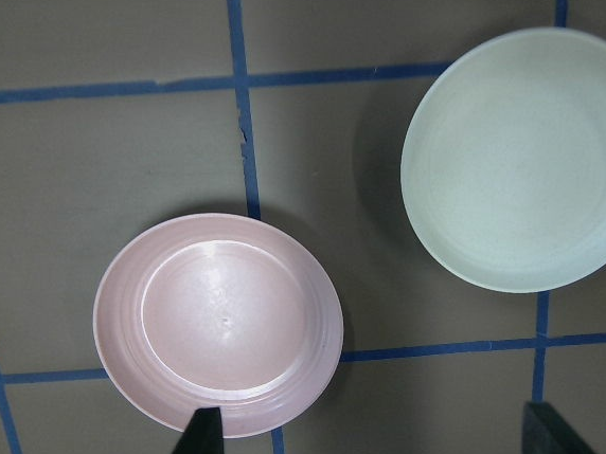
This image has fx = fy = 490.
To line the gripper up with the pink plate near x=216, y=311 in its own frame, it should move 106 mm left and 26 mm down.
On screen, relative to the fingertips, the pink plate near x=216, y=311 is higher.
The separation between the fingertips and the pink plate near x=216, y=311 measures 259 mm.
